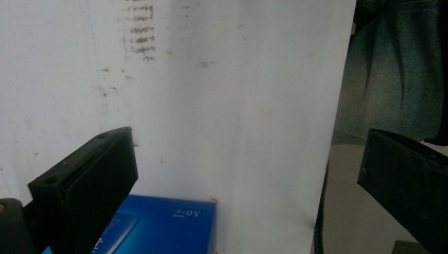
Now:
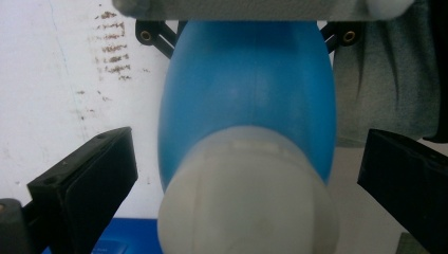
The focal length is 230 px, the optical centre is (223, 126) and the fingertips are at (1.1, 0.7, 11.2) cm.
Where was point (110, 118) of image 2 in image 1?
[131, 96]
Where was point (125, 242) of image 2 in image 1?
[137, 216]
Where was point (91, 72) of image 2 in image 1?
[117, 51]
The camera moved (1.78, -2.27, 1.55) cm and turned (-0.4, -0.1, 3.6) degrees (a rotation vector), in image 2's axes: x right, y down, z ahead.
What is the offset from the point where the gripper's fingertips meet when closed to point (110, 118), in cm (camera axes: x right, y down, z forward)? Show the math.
Same point in image 1: (131, 96)
Lens distortion: small
With the camera's turn undone = (131, 96) rotated by (0.4, 0.1, -3.6) degrees = (130, 100)
Parallax in x = 130 − 110 = 20 px
Pixels from centre = 130 − 223 = -93 px
Depth = (focal length × move right − pixels from centre × move ahead) / parallax = (230 × 1.78 − (-93) × 1.55) / 20 = (409.4 − (-144.15)) / 20 = 553.55 / 20 = 27.7 cm
Right of the camera = (x − centre x) × depth / focal length = (110 − 223) × 27.7 / 230 = -13.6 cm
Down from the camera = (y − centre y) × depth / focal length = (118 − 126) × 27.7 / 230 = -1.0 cm
Offset = (right, down, depth) − fingertips = (-13.6, -1.0, 27.7) − (1.1, 0.7, 11.2) = (-14.7, -1.7, 16.5) cm
If I closed now, would that point be between the fingertips? no
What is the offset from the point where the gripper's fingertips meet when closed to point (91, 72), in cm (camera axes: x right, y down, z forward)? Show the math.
Same point in image 1: (117, 51)
Lens distortion: small
With the camera's turn undone = (117, 51) rotated by (0.4, 0.1, -3.6) degrees = (113, 56)
Parallax in x = 113 − 91 = 22 px
Pixels from centre = 113 − 223 = -110 px
Depth = (focal length × move right − pixels from centre × move ahead) / parallax = (230 × 1.78 − (-110) × 1.55) / 22 = (409.4 − (-170.5)) / 22 = 579.9 / 22 = 26.4 cm
Right of the camera ≈ -15.3 cm
Down from the camera ≈ -6.3 cm
Offset = (right, down, depth) − fingertips = (-15.3, -6.3, 26.4) − (1.1, 0.7, 11.2) = (-16.4, -7.0, 15.2) cm
If I closed now, would that point be between the fingertips? no
